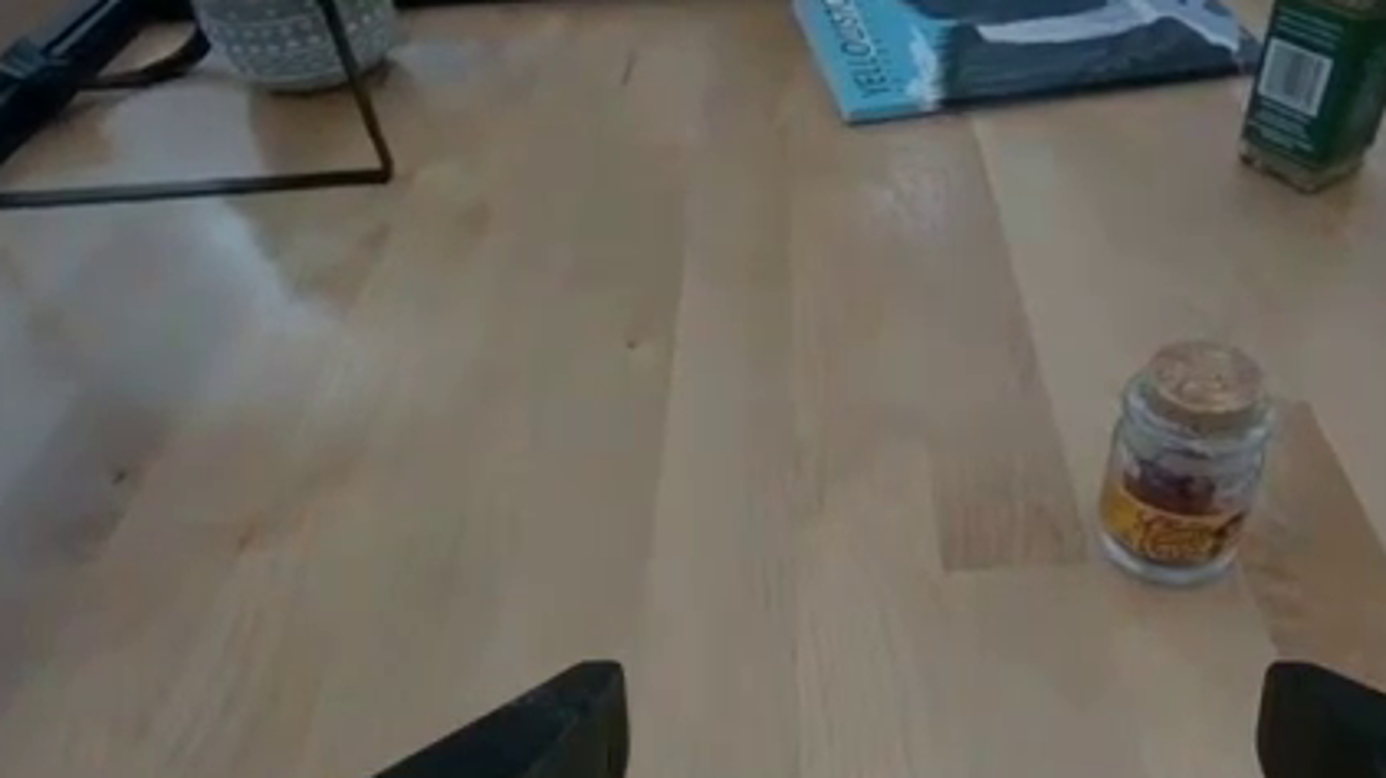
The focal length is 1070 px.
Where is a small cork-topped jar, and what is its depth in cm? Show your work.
Position in the image: (1184, 464)
Opposite edges: (1156, 578), (1215, 342)
Span in pixels = √((1215 − 1156)² + (578 − 342)²) = 243 px
True span ≈ 6.5 cm
Distance = focal length × true span / span in pixels = 1070 × 6.5 / 243 = 28.6 cm
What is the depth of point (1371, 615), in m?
0.285
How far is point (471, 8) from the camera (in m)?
0.617
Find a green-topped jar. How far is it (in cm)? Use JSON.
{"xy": [1331, 50], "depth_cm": 41.0}
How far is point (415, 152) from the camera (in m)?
0.492
